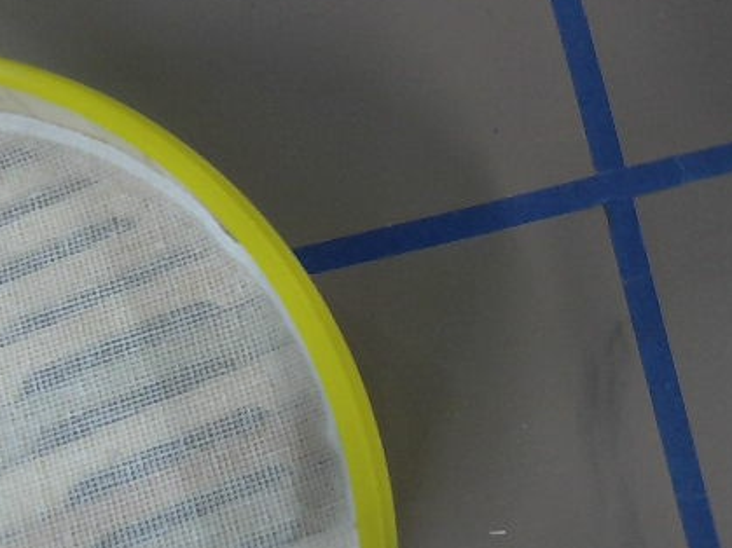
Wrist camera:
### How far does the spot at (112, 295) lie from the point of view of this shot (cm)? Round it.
That's 19 cm.

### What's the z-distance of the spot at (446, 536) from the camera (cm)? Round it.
Depth: 26 cm.

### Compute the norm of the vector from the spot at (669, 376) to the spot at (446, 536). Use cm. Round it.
I get 9 cm.

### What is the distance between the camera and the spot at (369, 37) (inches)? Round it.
11 in.

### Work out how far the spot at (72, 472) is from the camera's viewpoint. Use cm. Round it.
18 cm or so.

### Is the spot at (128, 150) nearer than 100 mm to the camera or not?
Nope.

